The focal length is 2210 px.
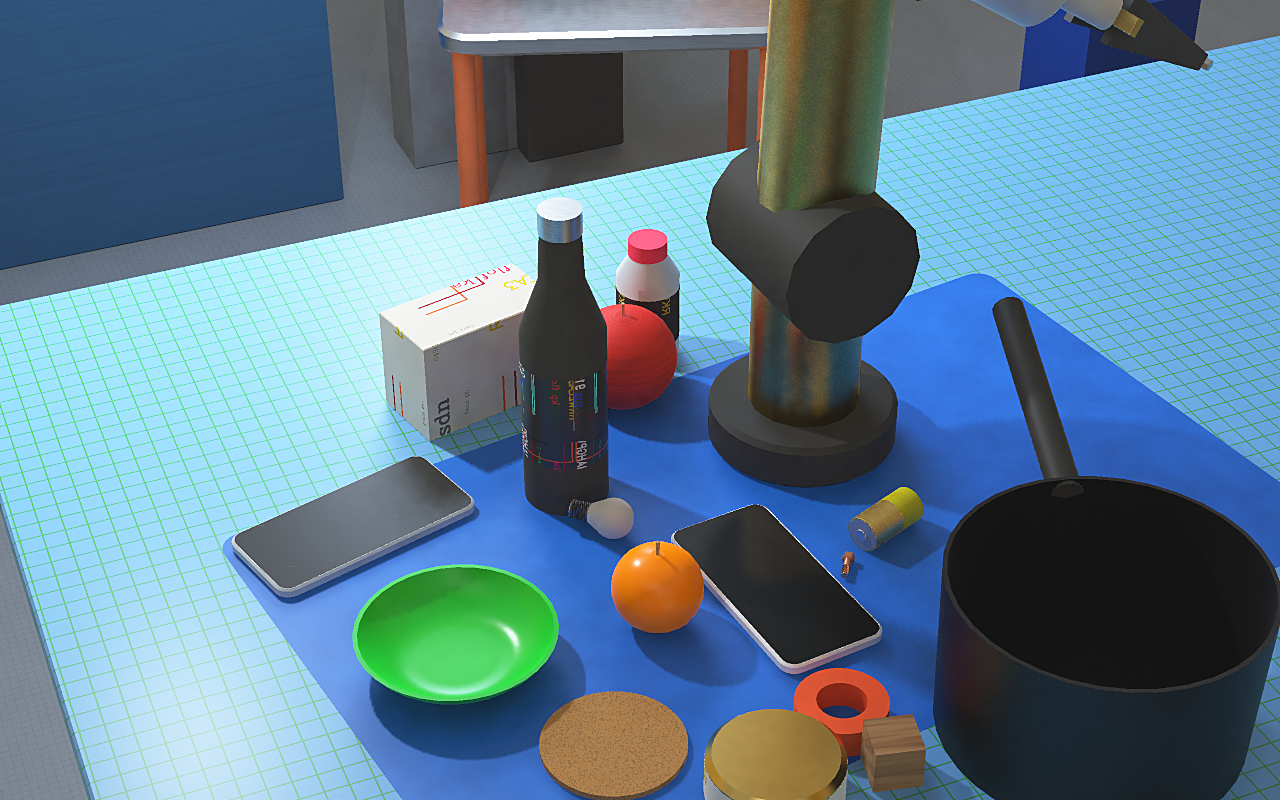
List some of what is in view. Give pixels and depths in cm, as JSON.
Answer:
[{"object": "phone", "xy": [777, 589], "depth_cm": 147.4}, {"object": "bulb", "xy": [605, 516], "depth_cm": 151.4}]

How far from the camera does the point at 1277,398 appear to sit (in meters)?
1.668

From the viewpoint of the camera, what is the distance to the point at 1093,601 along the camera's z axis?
145.0 centimetres

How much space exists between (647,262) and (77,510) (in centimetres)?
45.2

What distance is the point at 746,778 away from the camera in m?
1.294

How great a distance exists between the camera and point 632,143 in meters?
3.419

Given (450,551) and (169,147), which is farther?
(169,147)

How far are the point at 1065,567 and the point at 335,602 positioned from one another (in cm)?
48.1

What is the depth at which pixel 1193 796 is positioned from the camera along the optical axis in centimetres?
130.3

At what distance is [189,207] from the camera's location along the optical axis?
318.1 centimetres

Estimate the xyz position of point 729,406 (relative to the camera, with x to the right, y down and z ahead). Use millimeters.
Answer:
(65, 5, 1599)

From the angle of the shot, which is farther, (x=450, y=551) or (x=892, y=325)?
(x=892, y=325)

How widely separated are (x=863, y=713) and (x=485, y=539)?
312 millimetres

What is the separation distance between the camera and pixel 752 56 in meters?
3.661

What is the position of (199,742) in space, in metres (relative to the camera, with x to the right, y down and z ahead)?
(-0.272, 0.212, 1.369)

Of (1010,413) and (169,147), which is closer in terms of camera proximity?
(1010,413)

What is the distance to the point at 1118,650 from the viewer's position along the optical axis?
4.695 ft

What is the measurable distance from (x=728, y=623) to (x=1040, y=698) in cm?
26.2
